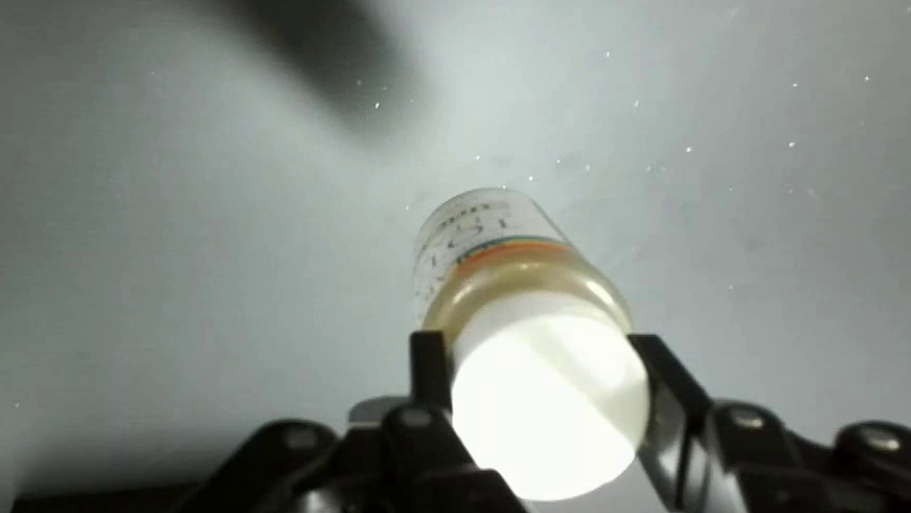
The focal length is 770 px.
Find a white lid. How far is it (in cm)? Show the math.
Location: (548, 367)
Edge pixels: (550, 292), (550, 499)
Apparent size = 499 - 292 = 207 px
Actual size ≈ 4.2 cm
Depth = focal length · actual size / apparent size = 770 · 4.2 / 207 = 15.6 cm
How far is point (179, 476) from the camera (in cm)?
43.6
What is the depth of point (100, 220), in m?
0.356
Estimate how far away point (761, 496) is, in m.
0.098
